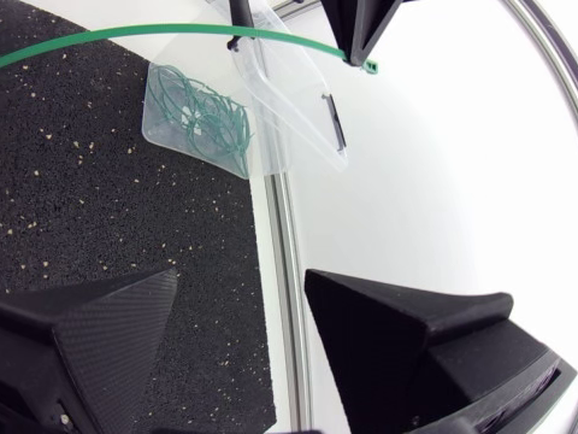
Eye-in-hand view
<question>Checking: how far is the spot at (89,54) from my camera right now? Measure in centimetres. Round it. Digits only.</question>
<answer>22</answer>
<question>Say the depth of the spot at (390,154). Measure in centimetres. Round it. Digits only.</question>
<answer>51</answer>
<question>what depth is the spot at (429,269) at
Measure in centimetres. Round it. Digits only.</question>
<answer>46</answer>
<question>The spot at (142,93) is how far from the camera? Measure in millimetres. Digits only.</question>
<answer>292</answer>
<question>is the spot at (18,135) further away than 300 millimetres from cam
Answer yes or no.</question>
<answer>no</answer>
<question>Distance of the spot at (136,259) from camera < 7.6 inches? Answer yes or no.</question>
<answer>no</answer>
